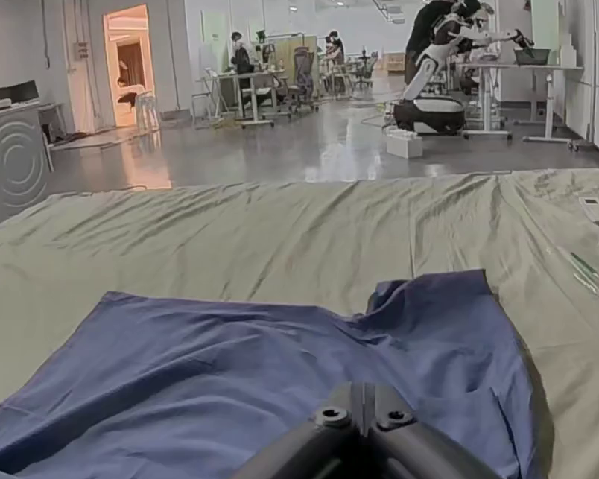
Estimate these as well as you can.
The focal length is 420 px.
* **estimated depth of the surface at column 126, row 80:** 720.0 cm
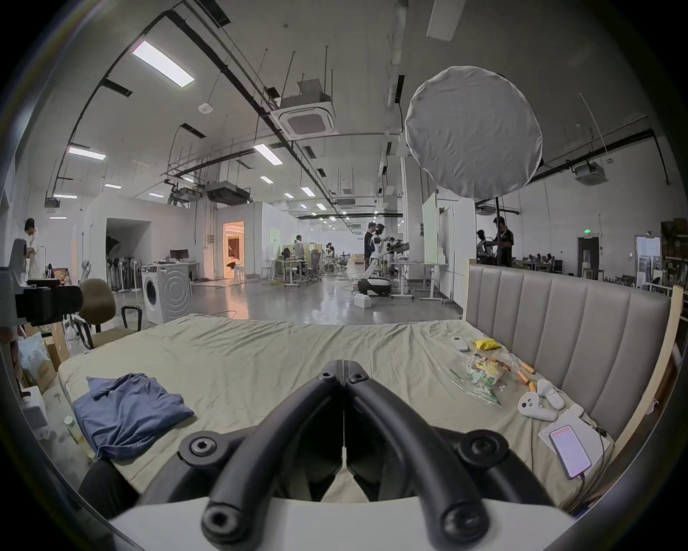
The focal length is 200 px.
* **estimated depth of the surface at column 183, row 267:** 228.9 cm
